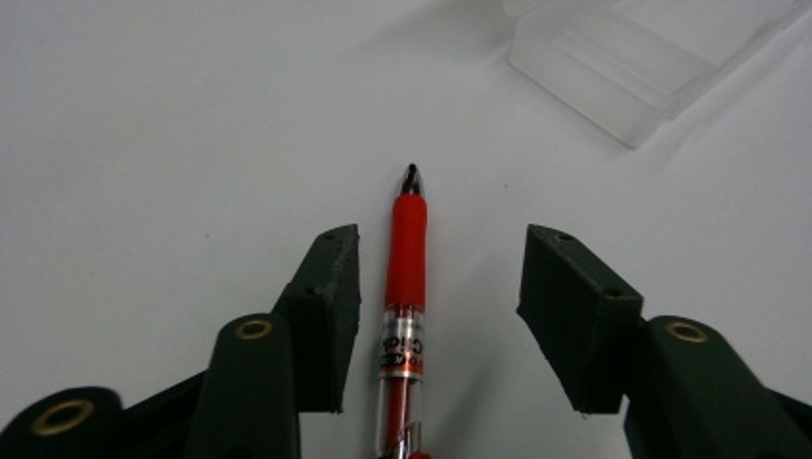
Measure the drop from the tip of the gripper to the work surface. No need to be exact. 1 inch.
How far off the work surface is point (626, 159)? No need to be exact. 0 inches.
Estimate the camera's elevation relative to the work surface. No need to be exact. 5 inches.
